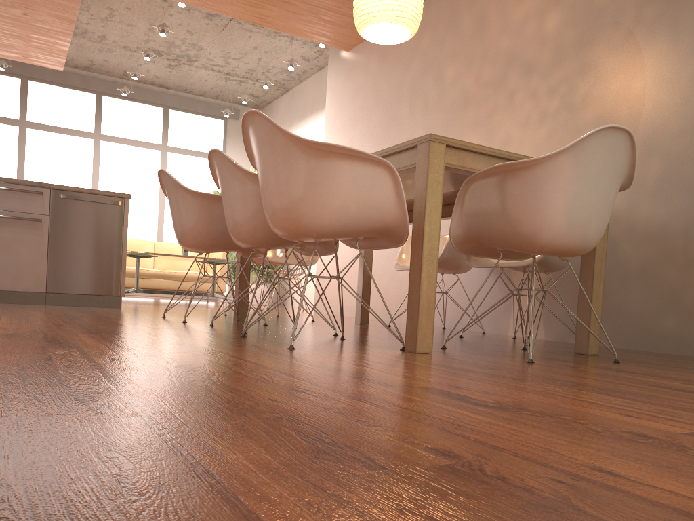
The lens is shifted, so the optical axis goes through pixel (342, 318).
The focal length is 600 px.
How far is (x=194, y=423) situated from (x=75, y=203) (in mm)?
4190

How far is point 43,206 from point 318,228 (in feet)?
10.1

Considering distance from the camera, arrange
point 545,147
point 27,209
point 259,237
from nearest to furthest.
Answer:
point 259,237
point 545,147
point 27,209

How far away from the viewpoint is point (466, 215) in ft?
7.98

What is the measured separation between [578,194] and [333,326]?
1313 millimetres

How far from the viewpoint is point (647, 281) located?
328 cm

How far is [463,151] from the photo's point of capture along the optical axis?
7.52 feet

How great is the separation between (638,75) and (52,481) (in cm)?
373

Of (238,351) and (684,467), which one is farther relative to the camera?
(238,351)

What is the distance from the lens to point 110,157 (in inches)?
369

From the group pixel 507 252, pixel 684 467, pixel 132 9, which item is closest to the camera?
pixel 684 467

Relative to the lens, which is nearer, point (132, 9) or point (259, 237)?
point (259, 237)

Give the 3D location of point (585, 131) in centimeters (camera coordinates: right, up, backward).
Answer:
(149, 115, -367)

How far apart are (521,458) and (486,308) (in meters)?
3.71

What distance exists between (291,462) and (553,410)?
2.14ft

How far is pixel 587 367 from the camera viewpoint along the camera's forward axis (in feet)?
6.87

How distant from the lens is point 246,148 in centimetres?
242

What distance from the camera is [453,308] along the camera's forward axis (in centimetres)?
469

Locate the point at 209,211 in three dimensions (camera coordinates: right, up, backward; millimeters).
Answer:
(-746, 599, -3341)

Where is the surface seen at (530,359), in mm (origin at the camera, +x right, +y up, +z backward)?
(671, -147, -2138)

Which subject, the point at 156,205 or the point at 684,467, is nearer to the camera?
the point at 684,467

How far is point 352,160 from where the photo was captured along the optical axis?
214 centimetres

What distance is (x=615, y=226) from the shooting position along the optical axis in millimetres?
3467
